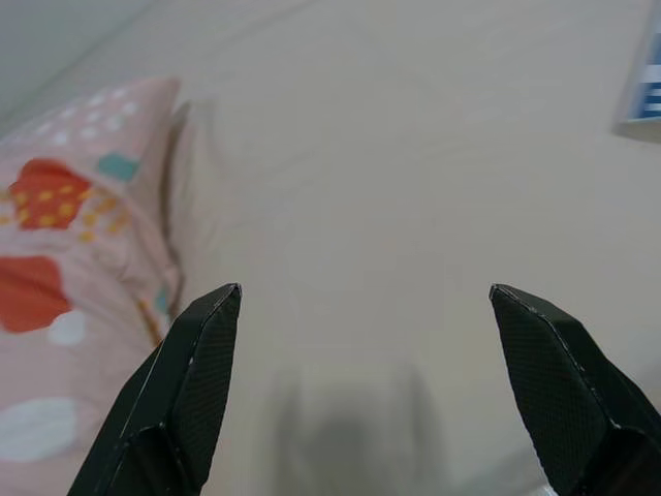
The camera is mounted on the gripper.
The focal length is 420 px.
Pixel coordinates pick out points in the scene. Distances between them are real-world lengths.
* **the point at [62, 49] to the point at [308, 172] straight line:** 0.749 m.
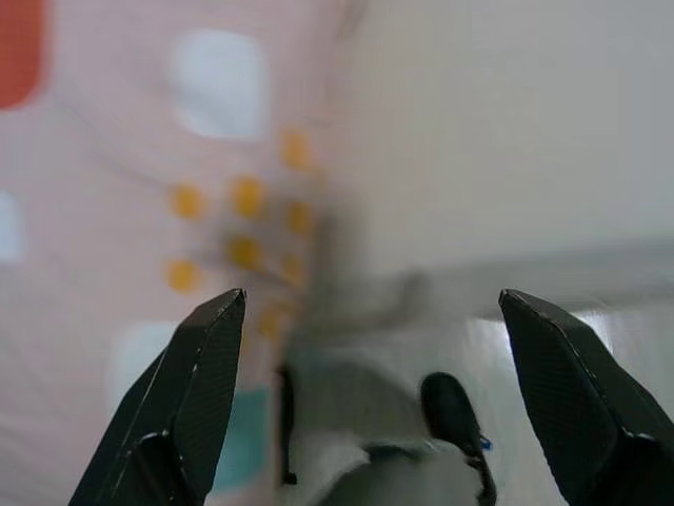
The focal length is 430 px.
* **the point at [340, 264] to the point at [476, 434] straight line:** 0.495 m.
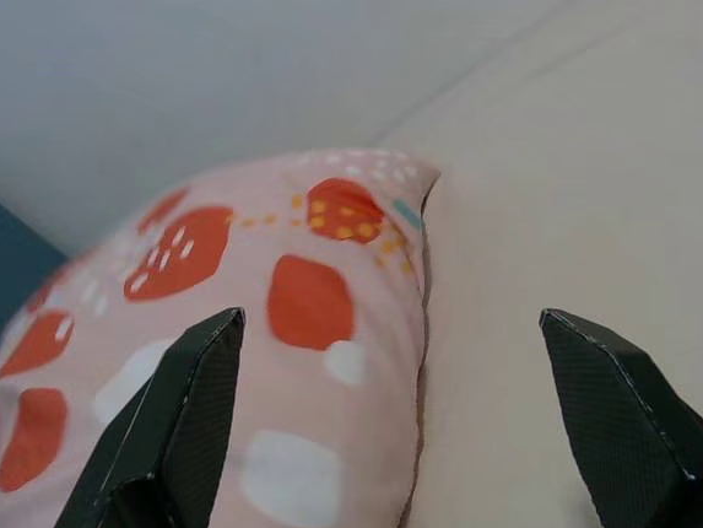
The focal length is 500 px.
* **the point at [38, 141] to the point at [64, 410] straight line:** 0.822 m.
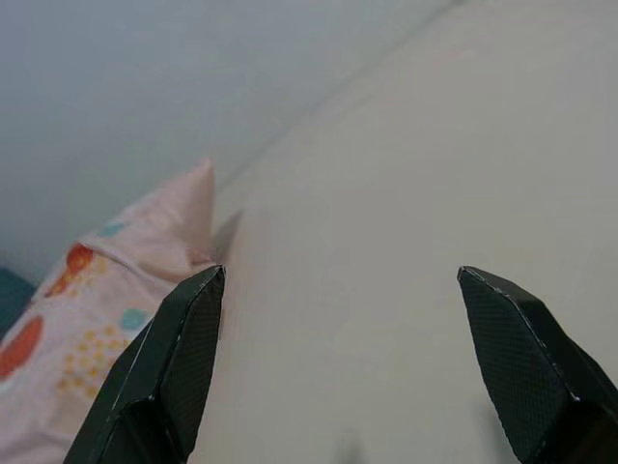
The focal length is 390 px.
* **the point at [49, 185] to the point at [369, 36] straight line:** 0.844 m.
